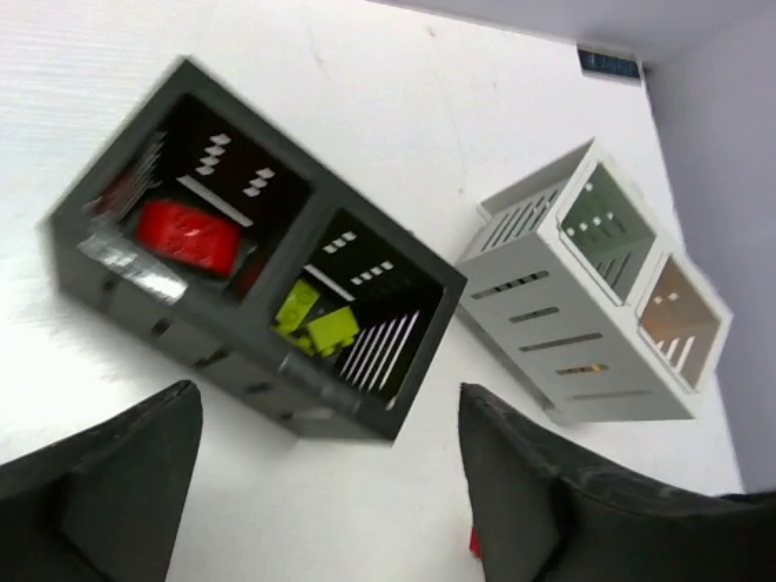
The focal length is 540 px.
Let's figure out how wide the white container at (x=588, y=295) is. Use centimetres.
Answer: Best guess: 15.2 cm.
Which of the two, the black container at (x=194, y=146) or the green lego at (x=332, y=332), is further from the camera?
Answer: The green lego lies farther out.
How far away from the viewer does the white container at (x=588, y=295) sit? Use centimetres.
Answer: It's about 35.8 cm away.
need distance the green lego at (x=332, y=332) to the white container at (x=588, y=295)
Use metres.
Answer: Approximately 0.172 m.
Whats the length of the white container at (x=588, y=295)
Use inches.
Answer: That's around 8.9 in.
